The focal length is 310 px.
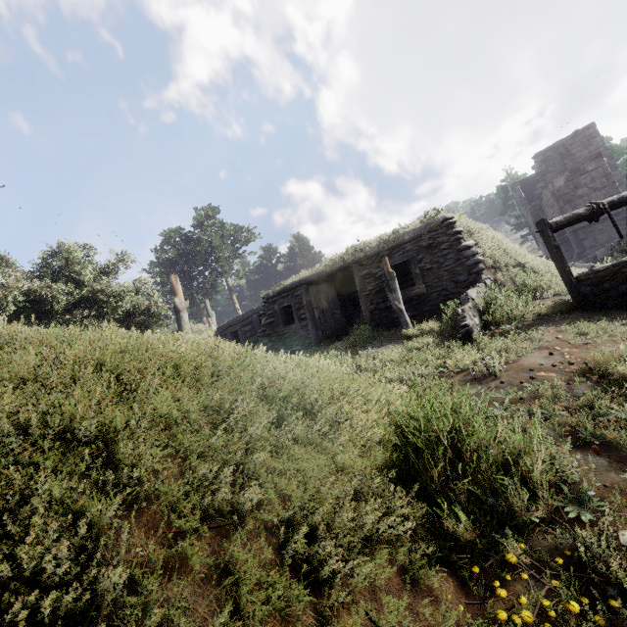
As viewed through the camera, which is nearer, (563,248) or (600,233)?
(600,233)

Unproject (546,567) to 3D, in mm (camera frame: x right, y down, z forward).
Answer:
(1394, 1523, 1878)

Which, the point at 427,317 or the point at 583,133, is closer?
the point at 427,317

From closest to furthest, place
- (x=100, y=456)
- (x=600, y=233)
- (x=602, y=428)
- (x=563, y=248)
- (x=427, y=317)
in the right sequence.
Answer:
(x=100, y=456), (x=602, y=428), (x=427, y=317), (x=600, y=233), (x=563, y=248)

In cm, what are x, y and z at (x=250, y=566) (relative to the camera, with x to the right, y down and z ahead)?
(-32, 127, 157)

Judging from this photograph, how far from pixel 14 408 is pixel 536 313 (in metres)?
8.06

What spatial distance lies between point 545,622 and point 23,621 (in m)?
2.32

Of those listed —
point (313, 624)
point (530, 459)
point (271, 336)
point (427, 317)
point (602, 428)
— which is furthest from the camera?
point (271, 336)

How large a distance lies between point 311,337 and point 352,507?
1074 cm

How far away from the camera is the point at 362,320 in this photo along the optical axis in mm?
11297

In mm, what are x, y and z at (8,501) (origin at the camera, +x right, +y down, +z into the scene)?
(-1325, 815, 1361)

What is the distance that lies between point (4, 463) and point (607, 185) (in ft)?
88.4

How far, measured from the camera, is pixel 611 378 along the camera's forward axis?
3193mm

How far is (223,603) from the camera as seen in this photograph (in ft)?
4.74

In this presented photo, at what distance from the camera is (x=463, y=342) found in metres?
6.17

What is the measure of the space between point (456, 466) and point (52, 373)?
3.06 m

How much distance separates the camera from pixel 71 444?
160 cm

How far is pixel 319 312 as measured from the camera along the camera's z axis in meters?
12.8

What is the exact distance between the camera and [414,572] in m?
1.93

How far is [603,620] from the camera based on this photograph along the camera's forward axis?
1.50 metres

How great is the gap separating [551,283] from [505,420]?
7799 mm

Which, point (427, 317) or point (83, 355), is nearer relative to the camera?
point (83, 355)

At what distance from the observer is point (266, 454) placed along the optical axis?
2.19 metres
